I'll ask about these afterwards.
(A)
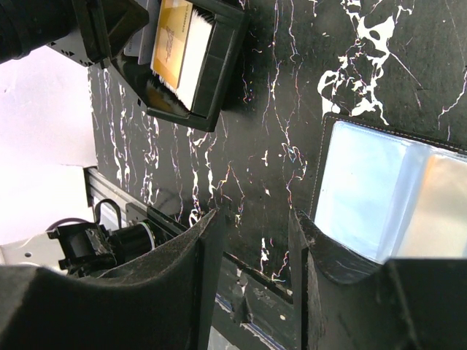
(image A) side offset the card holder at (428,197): Right: 0.11 metres
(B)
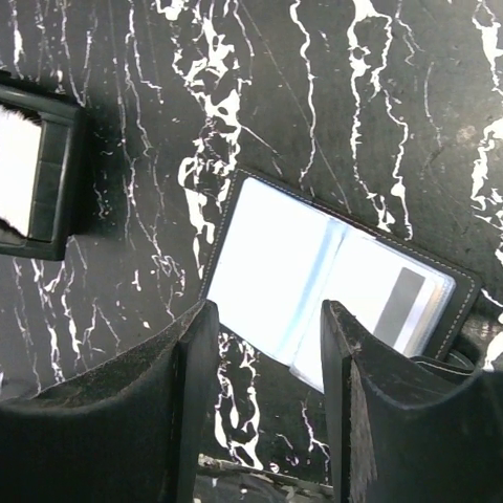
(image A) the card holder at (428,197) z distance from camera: 0.21 metres
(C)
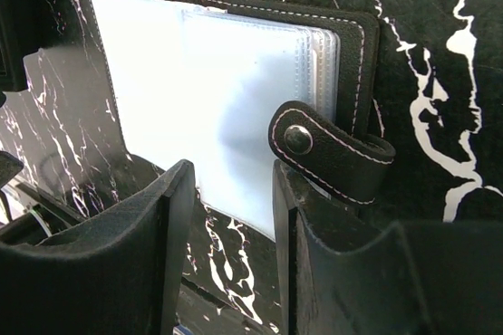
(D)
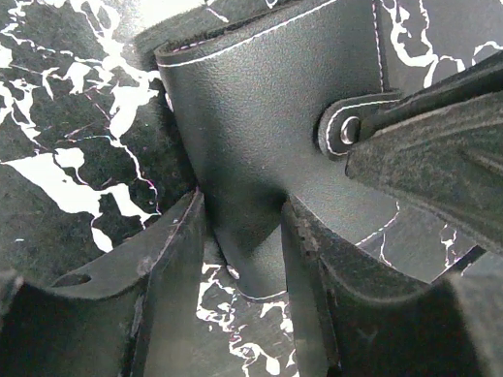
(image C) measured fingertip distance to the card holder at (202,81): 0.04 metres
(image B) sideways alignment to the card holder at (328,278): Right: 0.03 metres
